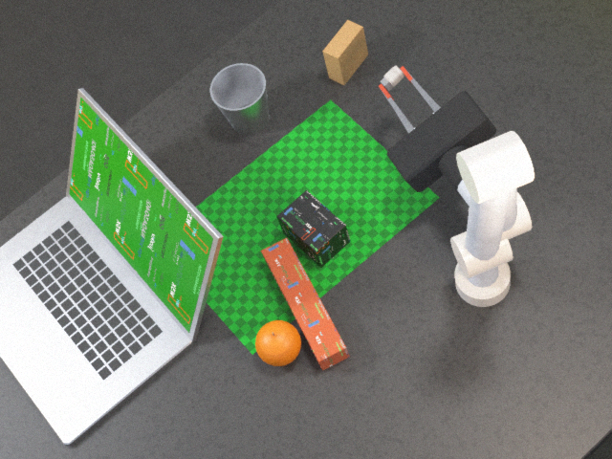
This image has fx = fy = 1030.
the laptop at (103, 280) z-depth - 159 centimetres
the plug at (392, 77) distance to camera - 153 centimetres
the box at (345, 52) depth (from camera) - 165 centimetres
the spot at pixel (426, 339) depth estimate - 147 centimetres
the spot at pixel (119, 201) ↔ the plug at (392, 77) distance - 45 centimetres
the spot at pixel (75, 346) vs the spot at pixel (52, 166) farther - the spot at pixel (52, 166)
